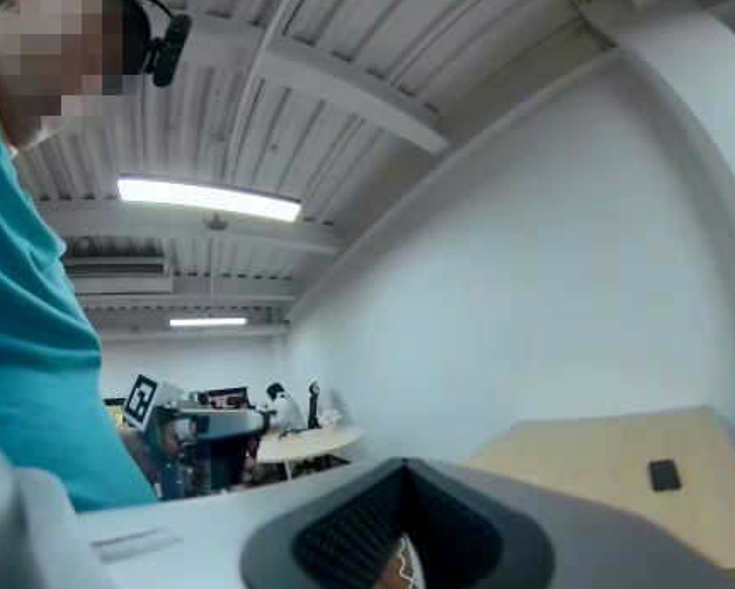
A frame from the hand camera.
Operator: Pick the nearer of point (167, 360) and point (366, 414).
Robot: Comparing how far point (167, 360) and point (366, 414) are from the camera, the nearer is point (366, 414).
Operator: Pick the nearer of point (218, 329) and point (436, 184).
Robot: Comparing how far point (218, 329) and point (436, 184) are from the camera, the nearer is point (436, 184).
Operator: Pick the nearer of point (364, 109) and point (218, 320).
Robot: Comparing how far point (364, 109) and point (218, 320) are from the camera, the nearer is point (364, 109).
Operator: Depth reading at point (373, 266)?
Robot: From the lens, point (373, 266) is about 2.68 meters away.
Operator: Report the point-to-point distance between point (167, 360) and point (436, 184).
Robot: The distance of point (167, 360) from point (436, 184) is about 5.56 meters.
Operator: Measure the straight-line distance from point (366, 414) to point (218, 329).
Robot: From point (366, 414) to point (218, 329) it is 3.71 meters.
